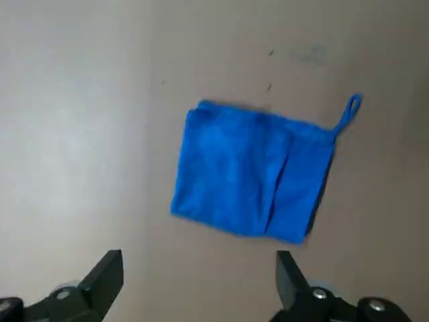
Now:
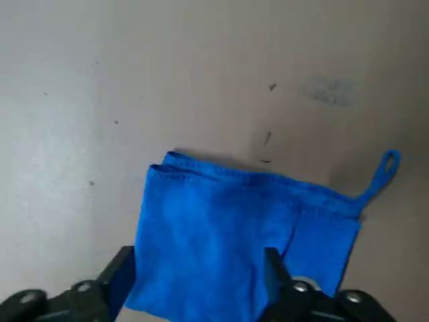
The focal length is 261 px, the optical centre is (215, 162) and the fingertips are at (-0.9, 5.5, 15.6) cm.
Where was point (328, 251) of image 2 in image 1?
[312, 167]
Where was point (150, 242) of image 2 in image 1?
[188, 165]
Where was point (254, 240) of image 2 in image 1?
[260, 161]
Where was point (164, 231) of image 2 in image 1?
[198, 157]
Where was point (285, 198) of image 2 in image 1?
[282, 131]
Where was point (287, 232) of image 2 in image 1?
[283, 155]
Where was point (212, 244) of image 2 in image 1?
[231, 164]
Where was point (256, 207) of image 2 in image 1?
[262, 137]
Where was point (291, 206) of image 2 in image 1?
[286, 136]
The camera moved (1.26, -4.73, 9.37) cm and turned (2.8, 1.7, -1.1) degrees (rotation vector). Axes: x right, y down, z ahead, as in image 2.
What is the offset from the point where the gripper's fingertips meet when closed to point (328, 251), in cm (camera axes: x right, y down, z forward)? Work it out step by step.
Same point in image 1: (312, 167)
Lens distortion: small
With the camera's turn undone = (312, 167) rotated by (-2.8, -1.7, 1.1) degrees = (303, 181)
Parallax in y = 181 - 251 = -70 px
Pixels from centre = 181 - 162 = 19 px
Depth = (focal length * move down - pixels from centre * move ahead) / parallax = (261 * (-4.73) - 19 * 9.37) / (-70) = (-1234.53 - 178.03) / (-70) = -1412.56 / (-70) = 20.2 cm
Right of the camera = (x - centre x) * depth / focal length = (328 - 215) * 20.2 / 261 = 8.7 cm
Down from the camera = (y - centre y) * depth / focal length = (251 - 162) * 20.2 / 261 = 6.9 cm
From the fingertips = (right, down, depth) - fingertips = (8.7, 6.9, 20.2) - (-0.9, 5.5, 15.6) = (9.6, 1.4, 4.6) cm
Between the fingers? no
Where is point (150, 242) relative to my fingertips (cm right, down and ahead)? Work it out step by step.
Same point in image 1: (188, 165)
Lens distortion: small
With the camera's turn undone = (188, 165) rotated by (-2.8, -1.7, 1.1) degrees = (180, 177)
Parallax in y = 177 - 242 = -65 px
Pixels from centre = 177 - 162 = 15 px
Depth = (focal length * move down - pixels from centre * move ahead) / parallax = (261 * (-4.73) - 15 * 9.37) / (-65) = (-1234.53 - 140.55) / (-65) = -1375.08 / (-65) = 21.2 cm
Right of the camera = (x - centre x) * depth / focal length = (150 - 215) * 21.2 / 261 = -5.3 cm
Down from the camera = (y - centre y) * depth / focal length = (242 - 162) * 21.2 / 261 = 6.5 cm
From the fingertips = (right, down, depth) - fingertips = (-5.3, 6.5, 21.2) - (-0.9, 5.5, 15.6) = (-4.4, 1.0, 5.6) cm
Between the fingers? no
